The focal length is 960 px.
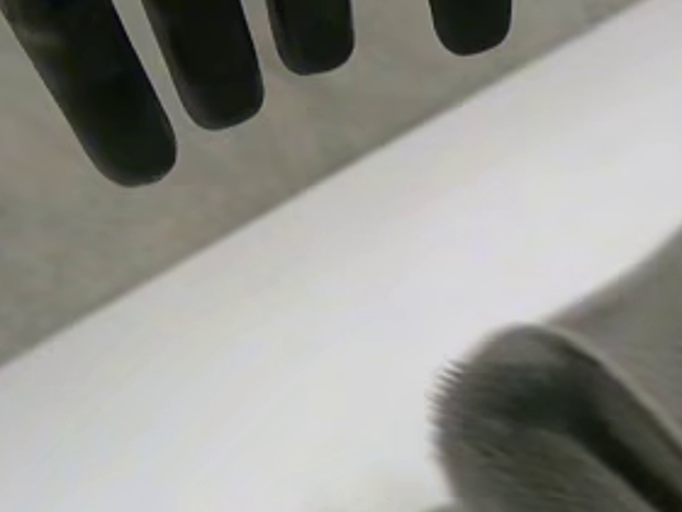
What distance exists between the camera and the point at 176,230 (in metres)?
0.774

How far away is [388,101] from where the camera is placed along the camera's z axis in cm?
81.0

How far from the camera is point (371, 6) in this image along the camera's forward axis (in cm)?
78.8

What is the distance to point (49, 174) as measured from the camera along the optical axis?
2.405ft

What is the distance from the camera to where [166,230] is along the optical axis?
2.529 feet

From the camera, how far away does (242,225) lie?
0.789 m

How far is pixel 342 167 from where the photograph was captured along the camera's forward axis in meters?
0.808

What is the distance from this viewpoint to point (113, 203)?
753mm

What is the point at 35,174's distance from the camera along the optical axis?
730 mm
